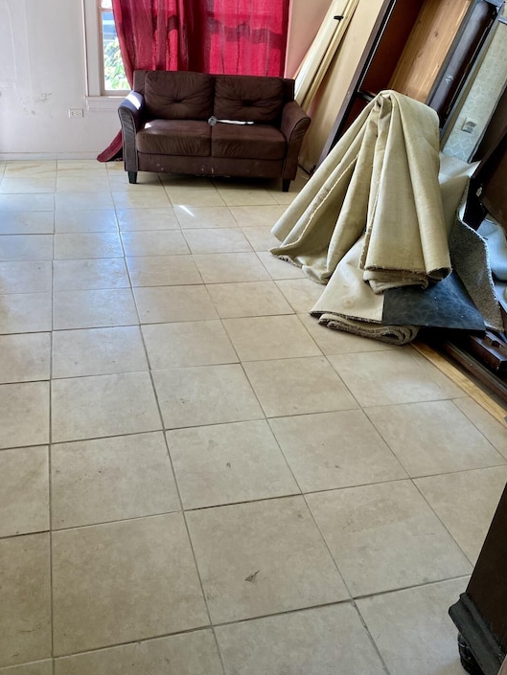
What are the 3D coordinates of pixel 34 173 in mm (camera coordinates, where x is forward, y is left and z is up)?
(5226, 1875, 1401)

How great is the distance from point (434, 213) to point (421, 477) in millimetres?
1414

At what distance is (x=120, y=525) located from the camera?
200 centimetres

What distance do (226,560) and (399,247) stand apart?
1.84m

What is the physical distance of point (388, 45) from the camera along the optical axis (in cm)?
414

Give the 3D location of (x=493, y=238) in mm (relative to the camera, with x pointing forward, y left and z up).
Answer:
(3401, -1297, 536)

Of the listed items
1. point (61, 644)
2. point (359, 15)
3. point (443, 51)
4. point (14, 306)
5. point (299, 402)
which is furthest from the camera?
point (359, 15)

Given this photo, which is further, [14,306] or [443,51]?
[443,51]

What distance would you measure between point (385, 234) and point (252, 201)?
1.98m

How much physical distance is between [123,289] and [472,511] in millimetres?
2127

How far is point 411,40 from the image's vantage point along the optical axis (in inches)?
165

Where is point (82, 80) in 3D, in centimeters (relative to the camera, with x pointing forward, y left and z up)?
(544, 152, 229)

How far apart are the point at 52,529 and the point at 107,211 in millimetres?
3014

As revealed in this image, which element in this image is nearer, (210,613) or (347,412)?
(210,613)

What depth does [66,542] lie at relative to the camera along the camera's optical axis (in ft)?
6.29

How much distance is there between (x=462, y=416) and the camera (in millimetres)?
2672

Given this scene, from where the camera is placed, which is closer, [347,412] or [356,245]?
[347,412]

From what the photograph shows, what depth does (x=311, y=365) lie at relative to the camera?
2925 mm

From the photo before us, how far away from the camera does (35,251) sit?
150 inches

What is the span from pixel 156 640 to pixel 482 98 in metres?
3.31

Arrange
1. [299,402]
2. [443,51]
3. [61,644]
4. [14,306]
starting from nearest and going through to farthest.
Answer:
[61,644], [299,402], [14,306], [443,51]

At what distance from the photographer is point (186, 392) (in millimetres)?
2652

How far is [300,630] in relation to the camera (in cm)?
174
